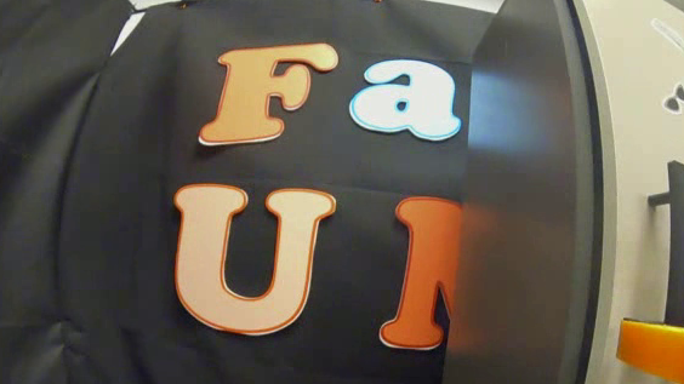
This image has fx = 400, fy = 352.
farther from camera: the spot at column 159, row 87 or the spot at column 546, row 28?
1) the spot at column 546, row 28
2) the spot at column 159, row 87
2)
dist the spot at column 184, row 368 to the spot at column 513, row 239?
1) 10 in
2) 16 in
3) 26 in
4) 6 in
3)
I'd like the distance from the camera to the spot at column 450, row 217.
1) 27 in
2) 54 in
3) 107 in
1)
